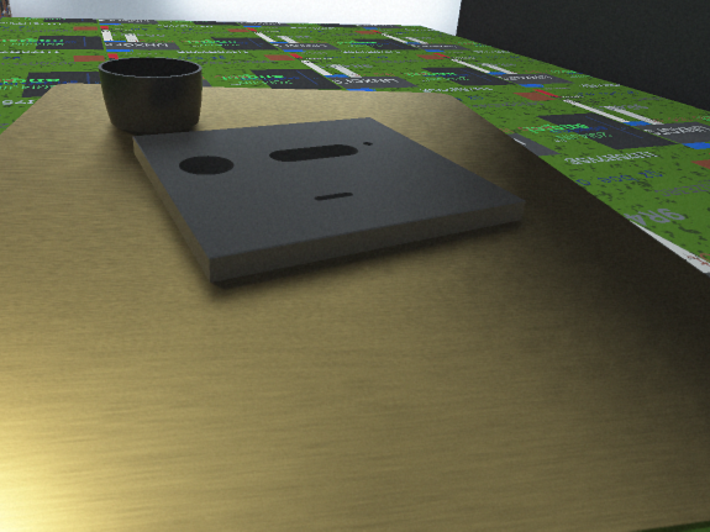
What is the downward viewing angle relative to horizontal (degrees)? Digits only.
30

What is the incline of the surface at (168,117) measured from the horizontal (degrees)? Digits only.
81

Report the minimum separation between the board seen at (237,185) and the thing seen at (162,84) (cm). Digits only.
3.3

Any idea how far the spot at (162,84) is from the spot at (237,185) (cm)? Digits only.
11.9

